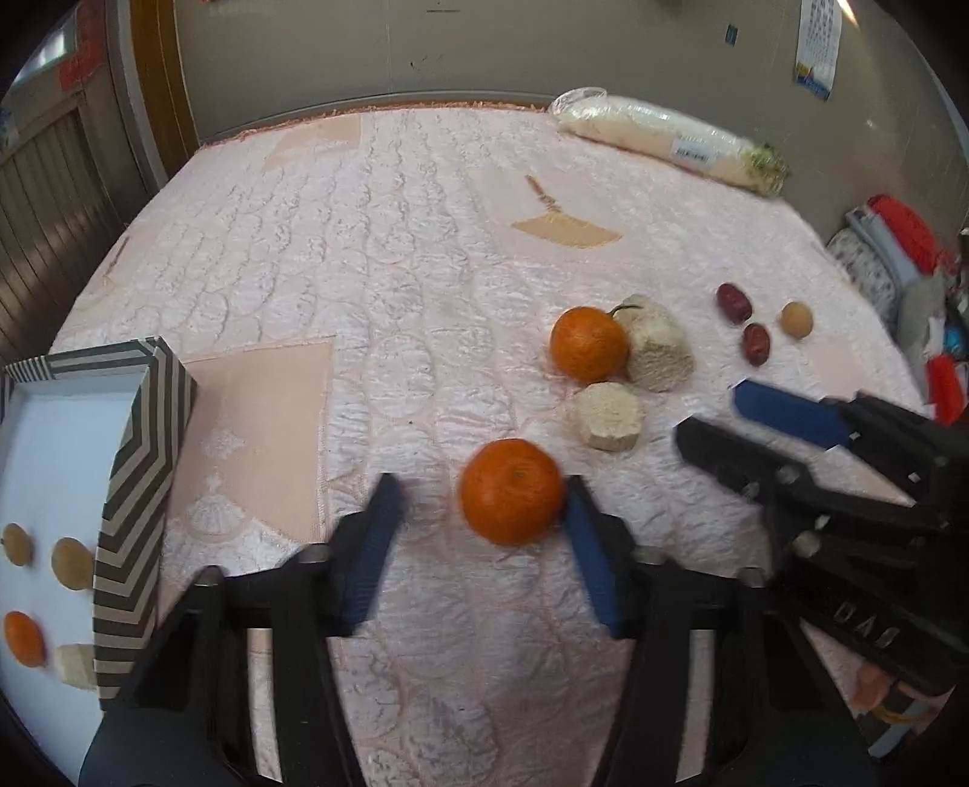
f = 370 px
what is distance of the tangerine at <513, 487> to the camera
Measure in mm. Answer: 106mm
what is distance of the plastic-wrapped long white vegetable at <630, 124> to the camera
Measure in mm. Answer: 299mm
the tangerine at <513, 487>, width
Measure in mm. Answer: 32mm
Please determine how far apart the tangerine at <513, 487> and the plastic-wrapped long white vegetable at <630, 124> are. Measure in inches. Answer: 15.9in
